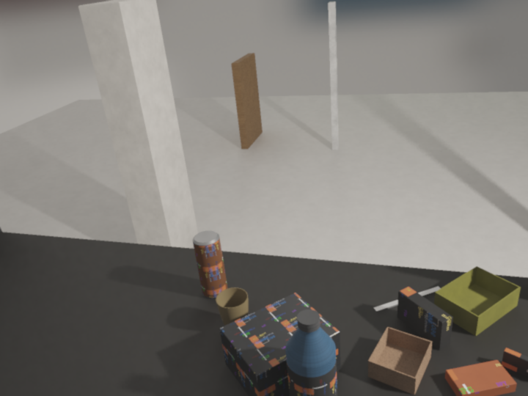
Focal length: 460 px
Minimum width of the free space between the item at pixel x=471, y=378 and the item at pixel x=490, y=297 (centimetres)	7.0
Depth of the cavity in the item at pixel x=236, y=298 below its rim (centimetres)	6.6
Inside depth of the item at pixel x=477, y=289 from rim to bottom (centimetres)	4.0
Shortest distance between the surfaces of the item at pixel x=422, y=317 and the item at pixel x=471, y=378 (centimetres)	5.4
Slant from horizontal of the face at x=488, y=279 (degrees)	90
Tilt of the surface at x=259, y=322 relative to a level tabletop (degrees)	0
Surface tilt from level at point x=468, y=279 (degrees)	90
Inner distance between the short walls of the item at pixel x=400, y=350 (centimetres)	8.2
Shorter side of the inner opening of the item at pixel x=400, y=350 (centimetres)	7.0
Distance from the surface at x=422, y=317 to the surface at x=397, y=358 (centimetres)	8.1
